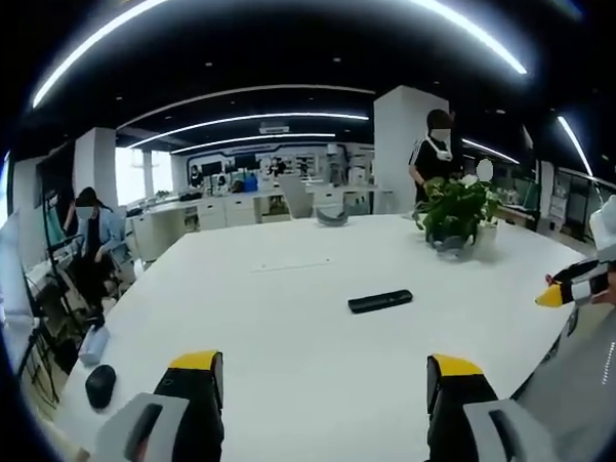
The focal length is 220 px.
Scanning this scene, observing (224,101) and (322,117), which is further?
(322,117)

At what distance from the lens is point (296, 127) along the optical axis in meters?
4.56

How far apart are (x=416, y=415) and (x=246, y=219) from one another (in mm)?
2671

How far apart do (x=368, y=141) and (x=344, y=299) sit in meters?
5.00

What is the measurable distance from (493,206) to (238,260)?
40.34 inches

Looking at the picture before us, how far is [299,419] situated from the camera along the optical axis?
0.20m

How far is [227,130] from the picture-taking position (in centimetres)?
436.5

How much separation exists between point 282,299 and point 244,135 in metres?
4.91

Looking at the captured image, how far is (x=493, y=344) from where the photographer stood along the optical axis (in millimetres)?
250

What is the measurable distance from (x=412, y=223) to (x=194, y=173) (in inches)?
189.21

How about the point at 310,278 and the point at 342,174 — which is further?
the point at 342,174

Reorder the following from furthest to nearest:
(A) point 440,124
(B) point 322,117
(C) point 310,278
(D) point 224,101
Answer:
(B) point 322,117, (D) point 224,101, (A) point 440,124, (C) point 310,278

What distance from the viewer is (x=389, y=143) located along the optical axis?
2.88 m

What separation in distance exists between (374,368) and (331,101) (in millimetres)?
4232

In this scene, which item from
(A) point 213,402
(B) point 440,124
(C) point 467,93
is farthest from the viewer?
(C) point 467,93

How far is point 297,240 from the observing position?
0.89m

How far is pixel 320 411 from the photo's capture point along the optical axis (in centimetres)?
20.9

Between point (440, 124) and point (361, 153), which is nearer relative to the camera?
point (440, 124)

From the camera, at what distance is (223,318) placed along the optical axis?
41.3cm

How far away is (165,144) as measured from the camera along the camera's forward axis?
13.402ft

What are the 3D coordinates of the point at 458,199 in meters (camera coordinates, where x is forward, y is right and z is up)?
(0.638, 0.536, 0.126)

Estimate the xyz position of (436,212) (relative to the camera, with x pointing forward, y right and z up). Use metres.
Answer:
(0.710, 0.477, 0.077)

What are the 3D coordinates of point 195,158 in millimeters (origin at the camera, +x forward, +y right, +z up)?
(4638, -2806, 1828)
